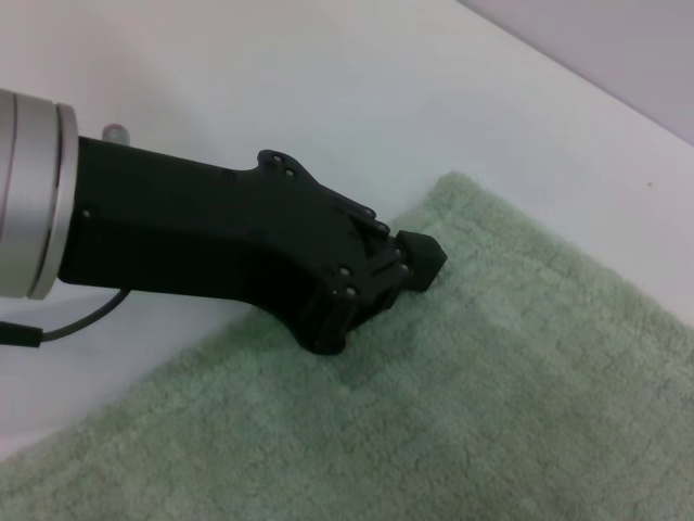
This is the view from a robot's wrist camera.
<question>Find the distance between the spot at pixel (227, 356) and the camera. Tell me briefly.</question>
<answer>0.248 meters, roughly.</answer>
<question>Order the spot at pixel (183, 281) and the spot at pixel (592, 299) by distance to the camera: which is closest? Tell me briefly.</question>
<answer>The spot at pixel (183, 281), I think.</answer>
<question>how far past the spot at pixel (40, 192) is the spot at pixel (614, 418), depth-wise
Answer in a sentence.</question>
<answer>Depth difference is 0.060 meters.</answer>
<question>Please determine how far apart the spot at pixel (40, 192) and the spot at pixel (614, 418) are. Answer in a sentence.</question>
<answer>The distance is about 0.197 meters.</answer>
